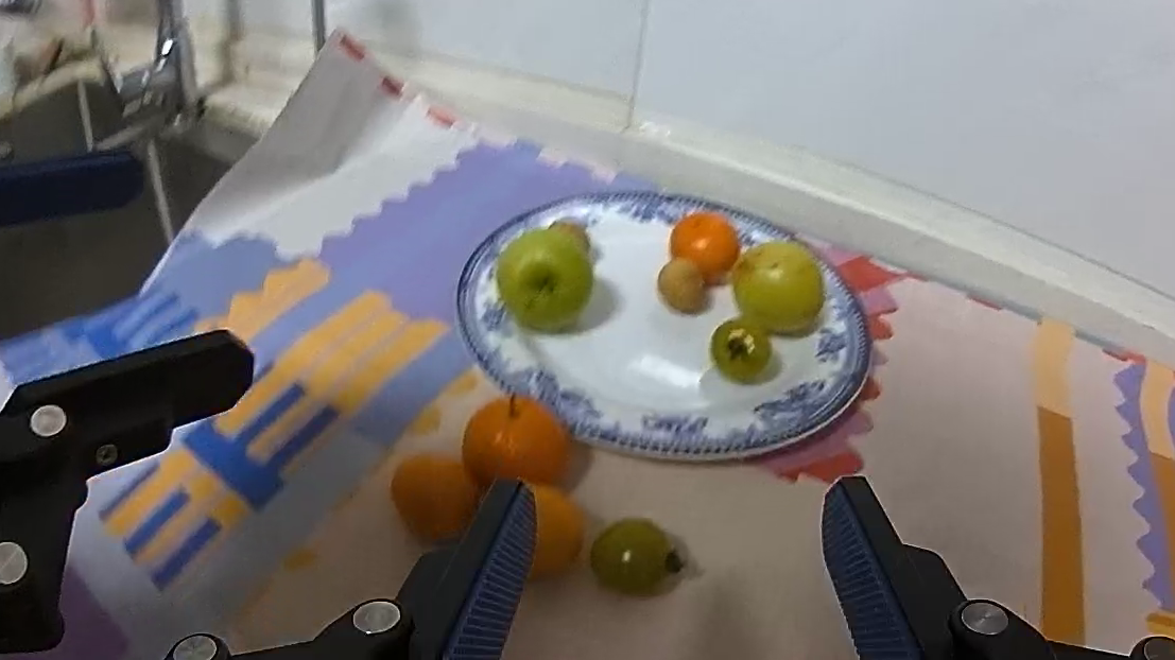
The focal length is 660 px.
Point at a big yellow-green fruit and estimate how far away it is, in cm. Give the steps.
Position in the image: (778, 280)
Opposite edges: (776, 241), (776, 333)
Span in the image = 333 − 241 = 92 px
True span ≈ 4.7 cm
Distance = focal length × true span / span in the image = 660 × 4.7 / 92 = 33.7 cm
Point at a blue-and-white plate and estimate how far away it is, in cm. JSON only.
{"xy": [631, 381], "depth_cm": 30.3}
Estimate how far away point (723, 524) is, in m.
0.25
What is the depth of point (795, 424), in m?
0.28
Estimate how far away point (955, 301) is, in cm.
38.9
